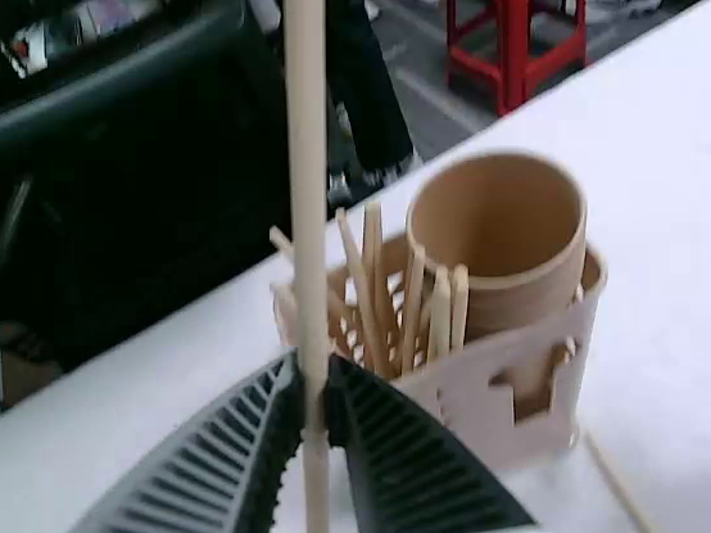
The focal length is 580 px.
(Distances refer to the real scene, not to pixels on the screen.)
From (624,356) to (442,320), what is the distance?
0.770 ft

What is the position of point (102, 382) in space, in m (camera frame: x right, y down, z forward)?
(-0.228, 0.104, 0.519)

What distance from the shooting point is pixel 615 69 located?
638mm

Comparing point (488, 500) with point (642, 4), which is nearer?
point (488, 500)

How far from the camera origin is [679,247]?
47.4 centimetres

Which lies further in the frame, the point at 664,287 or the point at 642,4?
the point at 642,4

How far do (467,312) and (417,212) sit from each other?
0.053m

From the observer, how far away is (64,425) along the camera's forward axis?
499 millimetres

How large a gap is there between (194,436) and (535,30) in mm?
2202

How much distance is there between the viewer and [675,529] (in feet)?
1.136

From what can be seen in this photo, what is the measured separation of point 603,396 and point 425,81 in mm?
1914

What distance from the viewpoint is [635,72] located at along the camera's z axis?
62.7 centimetres

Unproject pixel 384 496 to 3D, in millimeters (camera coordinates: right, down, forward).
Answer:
(5, 36, 91)

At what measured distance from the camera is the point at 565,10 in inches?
71.89

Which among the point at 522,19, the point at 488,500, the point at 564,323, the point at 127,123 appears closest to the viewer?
the point at 488,500

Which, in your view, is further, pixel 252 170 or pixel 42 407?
pixel 252 170

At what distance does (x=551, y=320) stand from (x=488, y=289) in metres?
0.041

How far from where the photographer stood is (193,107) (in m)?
0.621

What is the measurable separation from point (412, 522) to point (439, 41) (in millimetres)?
2426

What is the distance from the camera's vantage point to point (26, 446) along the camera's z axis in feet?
1.622

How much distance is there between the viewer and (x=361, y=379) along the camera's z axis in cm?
12.6

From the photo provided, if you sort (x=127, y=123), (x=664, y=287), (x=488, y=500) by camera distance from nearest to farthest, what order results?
(x=488, y=500) → (x=664, y=287) → (x=127, y=123)

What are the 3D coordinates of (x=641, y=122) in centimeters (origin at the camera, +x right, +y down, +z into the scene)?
(27.9, -14.1, 57.6)
